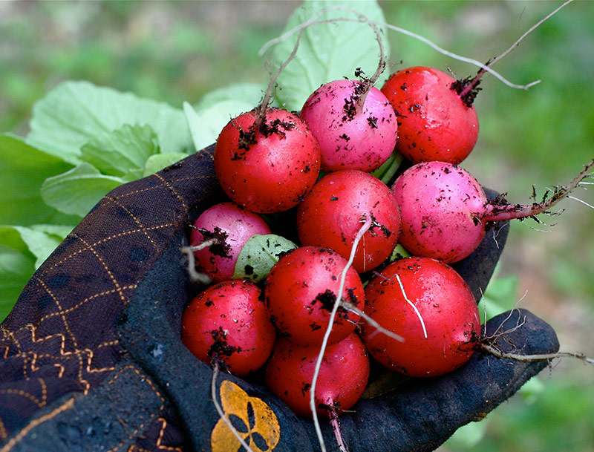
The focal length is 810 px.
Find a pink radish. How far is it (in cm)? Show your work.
Position in the image: (266, 160)
Endpoints: (214, 166), (319, 154)
Size in pixels = √((319 - 214)² + (166 - 154)²) = 106 px
Actual size ≈ 2.8 cm
Depth = focal length × actual size / size in pixels = 810 × 2.8 / 106 = 21.4 cm
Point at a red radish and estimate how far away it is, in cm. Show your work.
Position in the image: (422, 317)
Endpoints: (393, 262), (447, 370)
Size in pixels = √((447 - 393)² + (370 - 262)²) = 121 px
Actual size ≈ 3.2 cm
Depth = focal length × actual size / size in pixels = 810 × 3.2 / 121 = 21.4 cm
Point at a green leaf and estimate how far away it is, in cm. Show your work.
Position in the image: (99, 119)
Endpoints: (31, 119), (185, 122)
Size in pixels = √((185 - 31)² + (122 - 119)²) = 154 px
Actual size ≈ 6.0 cm
Depth = focal length × actual size / size in pixels = 810 × 6.0 / 154 = 31.6 cm
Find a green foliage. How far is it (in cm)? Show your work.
Position in the image: (260, 256)
Endpoints: (233, 277), (285, 238)
Size in pixels = √((285 - 233)² + (277 - 238)²) = 65 px
Actual size ≈ 1.7 cm
Depth = focal length × actual size / size in pixels = 810 × 1.7 / 65 = 21.2 cm
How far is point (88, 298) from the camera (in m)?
0.205
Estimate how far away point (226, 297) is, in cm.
21.1
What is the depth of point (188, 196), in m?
0.229
